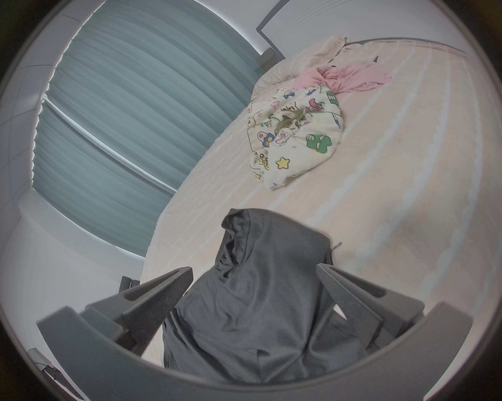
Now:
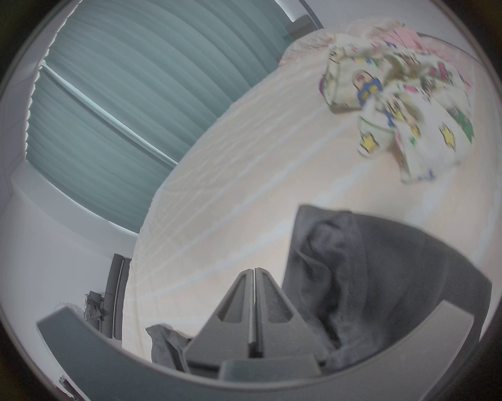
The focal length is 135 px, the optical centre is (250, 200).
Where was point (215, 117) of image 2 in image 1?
[205, 148]
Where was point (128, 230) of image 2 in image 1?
[135, 254]
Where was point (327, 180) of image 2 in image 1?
[244, 196]
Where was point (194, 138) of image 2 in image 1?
[189, 168]
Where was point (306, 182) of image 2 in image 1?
[237, 198]
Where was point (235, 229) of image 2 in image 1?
[209, 227]
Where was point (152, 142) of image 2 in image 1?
[153, 174]
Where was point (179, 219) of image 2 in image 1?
[180, 231]
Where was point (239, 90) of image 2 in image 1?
[223, 124]
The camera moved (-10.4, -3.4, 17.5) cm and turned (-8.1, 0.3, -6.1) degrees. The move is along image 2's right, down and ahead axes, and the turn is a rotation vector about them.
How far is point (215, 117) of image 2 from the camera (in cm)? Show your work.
Match in image 1: (205, 148)
Lens distortion: too large to triangulate
Depth: about 112.2 cm
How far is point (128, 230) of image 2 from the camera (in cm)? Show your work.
Match in image 1: (135, 254)
Lens distortion: too large to triangulate
Depth: about 174.1 cm
